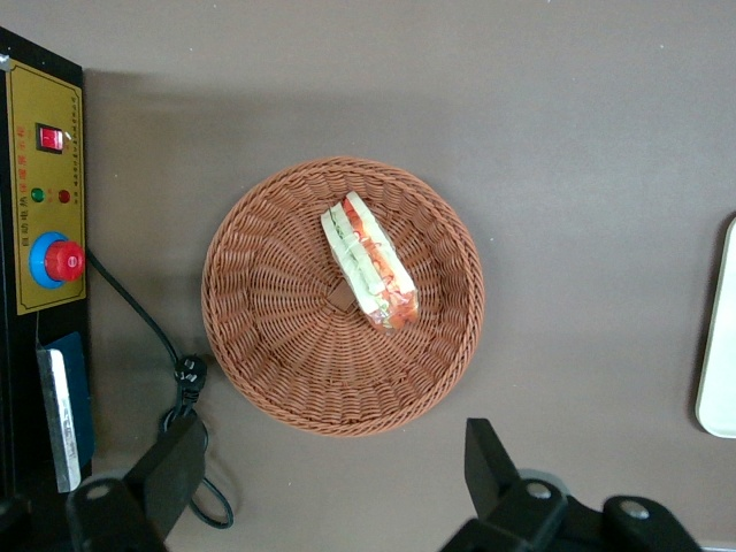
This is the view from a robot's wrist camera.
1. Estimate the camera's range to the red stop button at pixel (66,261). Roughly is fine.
45 cm.
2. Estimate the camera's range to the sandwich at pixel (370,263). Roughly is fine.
40 cm.
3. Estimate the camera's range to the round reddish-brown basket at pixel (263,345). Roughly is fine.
51 cm.
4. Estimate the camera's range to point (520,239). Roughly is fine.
50 cm.
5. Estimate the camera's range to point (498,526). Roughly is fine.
9 cm.
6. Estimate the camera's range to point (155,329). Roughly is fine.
53 cm.
